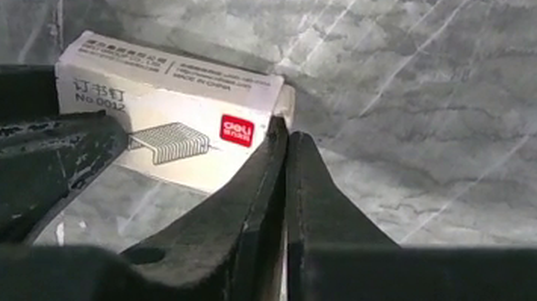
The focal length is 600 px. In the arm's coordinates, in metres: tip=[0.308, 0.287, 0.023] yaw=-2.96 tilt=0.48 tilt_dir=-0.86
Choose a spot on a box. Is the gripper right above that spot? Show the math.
Box: at (195, 115)
Going straight down, the gripper lands at: (298, 125)
Error right in the image: about -0.021 m
Error up in the image: about 0.010 m
Image right, in the arm's axes = (cos(yaw), sin(yaw)) = (cos(-2.96), sin(-2.96)) = (-0.984, -0.181)
Image up, in the arm's axes = (-sin(yaw), cos(yaw)) = (0.181, -0.984)
Move = error right * image right + error up * image up = -0.021 * (-0.984, -0.181) + 0.010 * (0.181, -0.984) = (0.022, -0.006) m
Goal = tip + move = (0.308, 0.287) + (0.022, -0.006) = (0.330, 0.281) m
Distance to move = sqrt(0.022^2 + (-0.006)^2) = 0.023 m
Lined up (within 0.02 m)? 0.023 >= 0.02, so no
